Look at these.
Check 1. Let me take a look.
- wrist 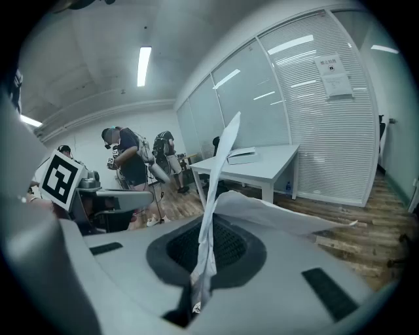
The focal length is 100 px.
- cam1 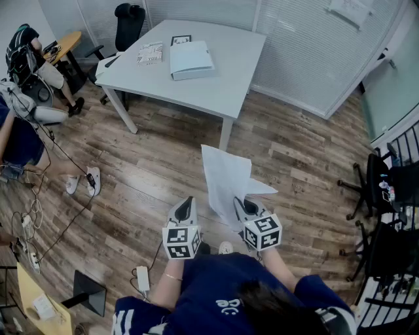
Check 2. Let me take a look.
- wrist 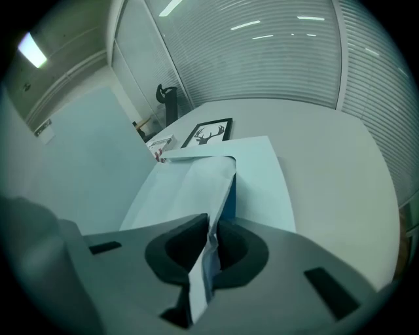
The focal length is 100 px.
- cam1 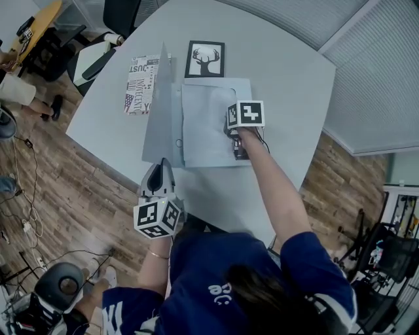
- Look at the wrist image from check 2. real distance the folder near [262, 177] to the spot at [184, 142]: 28.9 centimetres
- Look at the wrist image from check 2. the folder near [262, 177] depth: 11.6 centimetres
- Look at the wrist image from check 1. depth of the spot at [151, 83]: 208.6 centimetres
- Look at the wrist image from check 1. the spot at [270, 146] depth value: 119.7 centimetres
